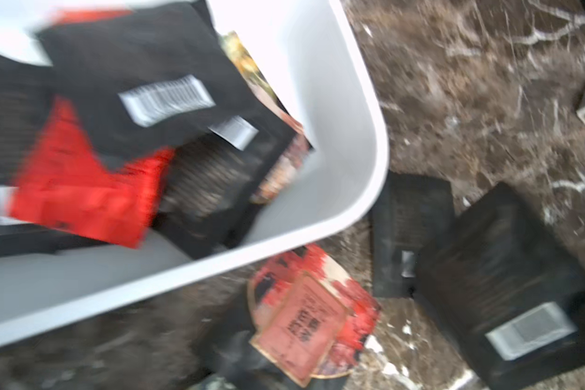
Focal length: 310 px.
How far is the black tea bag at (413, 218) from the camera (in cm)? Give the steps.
Real span ≈ 8.3 cm
Endpoints: (413, 175), (413, 289)
Span in pixels = 289 − 175 = 114 px
Depth = focal length × real span ÷ span in pixels = 310 × 8.3 ÷ 114 = 22.6 cm
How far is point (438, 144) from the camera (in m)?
0.263
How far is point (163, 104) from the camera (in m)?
0.152
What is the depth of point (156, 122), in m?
0.149
